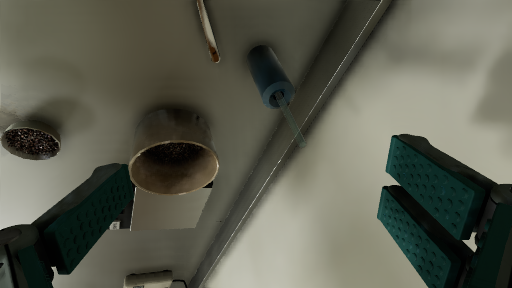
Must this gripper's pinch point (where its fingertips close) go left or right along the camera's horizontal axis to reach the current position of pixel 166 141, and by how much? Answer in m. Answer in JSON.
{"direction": "left", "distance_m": 0.118}

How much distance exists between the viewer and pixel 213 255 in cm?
77.3

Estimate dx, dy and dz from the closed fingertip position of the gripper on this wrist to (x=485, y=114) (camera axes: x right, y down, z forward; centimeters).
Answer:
(18.7, -4.1, 9.0)

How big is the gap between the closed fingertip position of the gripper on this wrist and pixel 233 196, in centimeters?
52.7

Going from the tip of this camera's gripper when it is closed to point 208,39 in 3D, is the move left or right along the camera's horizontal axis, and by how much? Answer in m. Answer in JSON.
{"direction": "left", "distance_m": 0.062}

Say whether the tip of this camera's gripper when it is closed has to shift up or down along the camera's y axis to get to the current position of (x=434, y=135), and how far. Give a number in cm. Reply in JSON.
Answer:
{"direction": "up", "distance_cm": 2.5}

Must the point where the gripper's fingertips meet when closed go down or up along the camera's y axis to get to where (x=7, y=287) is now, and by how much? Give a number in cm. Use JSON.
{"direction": "down", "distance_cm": 1.8}

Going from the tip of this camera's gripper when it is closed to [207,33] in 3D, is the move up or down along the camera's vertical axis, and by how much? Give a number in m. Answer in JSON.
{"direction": "up", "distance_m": 0.156}

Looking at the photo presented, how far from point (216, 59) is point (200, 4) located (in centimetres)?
7.7

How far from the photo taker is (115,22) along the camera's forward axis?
0.309 m

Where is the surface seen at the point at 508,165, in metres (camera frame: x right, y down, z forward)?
(0.191, 0.016, 0.204)

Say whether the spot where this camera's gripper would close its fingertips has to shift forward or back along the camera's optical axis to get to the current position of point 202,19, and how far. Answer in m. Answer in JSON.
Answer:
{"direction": "forward", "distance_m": 0.192}

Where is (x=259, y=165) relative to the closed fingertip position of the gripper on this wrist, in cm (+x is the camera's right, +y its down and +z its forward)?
(0.7, 2.7, 42.2)

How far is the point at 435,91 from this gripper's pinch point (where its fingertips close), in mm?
224

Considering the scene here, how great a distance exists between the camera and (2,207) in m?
0.481

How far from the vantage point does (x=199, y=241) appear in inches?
30.44

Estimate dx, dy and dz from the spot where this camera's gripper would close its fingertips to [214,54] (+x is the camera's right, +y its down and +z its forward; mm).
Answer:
(-57, -138, 235)

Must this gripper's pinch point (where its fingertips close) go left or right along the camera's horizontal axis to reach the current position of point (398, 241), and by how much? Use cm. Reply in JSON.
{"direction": "right", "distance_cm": 6.1}
